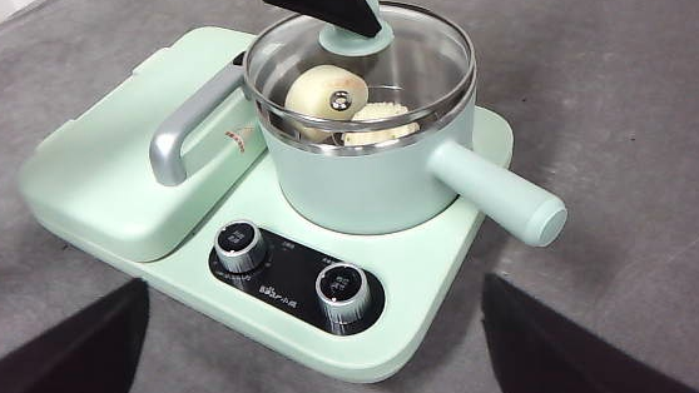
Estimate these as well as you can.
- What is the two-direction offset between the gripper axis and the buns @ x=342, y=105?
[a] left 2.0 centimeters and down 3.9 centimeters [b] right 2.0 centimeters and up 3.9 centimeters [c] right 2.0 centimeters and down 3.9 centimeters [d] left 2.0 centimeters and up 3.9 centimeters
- [c] right 2.0 centimeters and down 3.9 centimeters
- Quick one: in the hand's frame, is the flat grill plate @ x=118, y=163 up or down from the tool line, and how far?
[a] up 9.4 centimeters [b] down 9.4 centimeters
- [b] down 9.4 centimeters
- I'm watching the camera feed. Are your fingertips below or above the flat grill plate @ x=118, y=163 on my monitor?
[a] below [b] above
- [a] below
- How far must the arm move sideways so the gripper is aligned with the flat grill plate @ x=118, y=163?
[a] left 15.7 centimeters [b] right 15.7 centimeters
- [a] left 15.7 centimeters
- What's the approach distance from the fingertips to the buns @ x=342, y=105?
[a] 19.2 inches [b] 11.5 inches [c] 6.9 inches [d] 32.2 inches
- [b] 11.5 inches
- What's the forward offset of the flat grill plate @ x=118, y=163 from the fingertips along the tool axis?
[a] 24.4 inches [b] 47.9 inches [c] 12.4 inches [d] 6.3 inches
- [c] 12.4 inches
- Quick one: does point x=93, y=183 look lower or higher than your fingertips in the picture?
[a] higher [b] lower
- [a] higher
